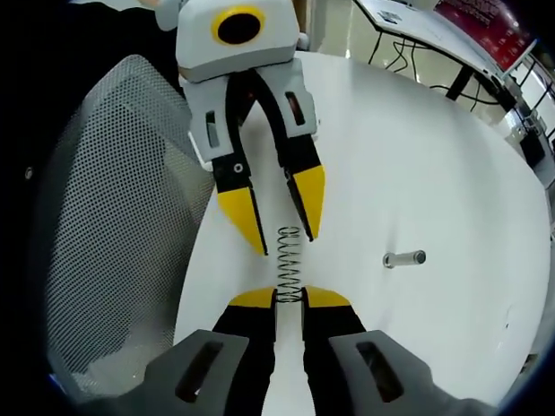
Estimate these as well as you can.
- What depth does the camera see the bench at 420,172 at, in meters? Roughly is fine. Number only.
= 0.20
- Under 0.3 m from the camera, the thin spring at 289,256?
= yes
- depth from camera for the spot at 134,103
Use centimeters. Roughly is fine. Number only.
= 12
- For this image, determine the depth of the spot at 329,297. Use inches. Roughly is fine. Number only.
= 4
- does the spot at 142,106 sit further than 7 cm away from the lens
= yes
